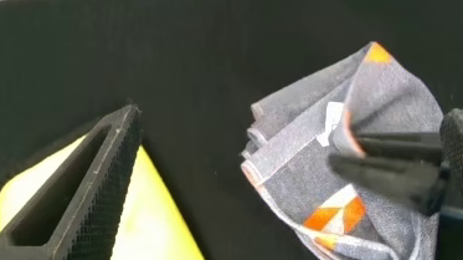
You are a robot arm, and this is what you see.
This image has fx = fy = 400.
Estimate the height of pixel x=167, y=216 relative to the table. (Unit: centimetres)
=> Approximately 3.8 cm
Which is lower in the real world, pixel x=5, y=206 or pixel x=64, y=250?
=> Pixel x=5, y=206
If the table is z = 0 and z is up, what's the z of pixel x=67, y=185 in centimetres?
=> Approximately 24.9 cm
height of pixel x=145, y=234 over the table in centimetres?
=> Approximately 4.5 cm
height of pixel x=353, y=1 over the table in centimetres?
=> Approximately 0.0 cm
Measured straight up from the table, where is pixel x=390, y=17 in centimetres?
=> Approximately 0.0 cm
